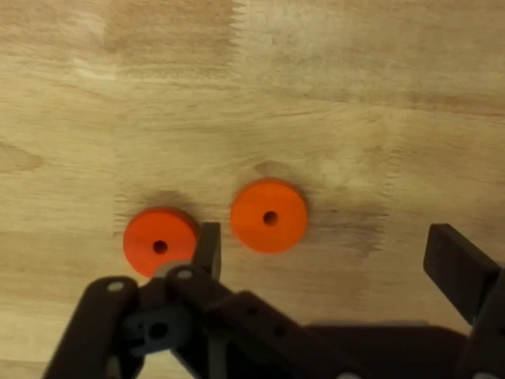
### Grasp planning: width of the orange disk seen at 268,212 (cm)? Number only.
4

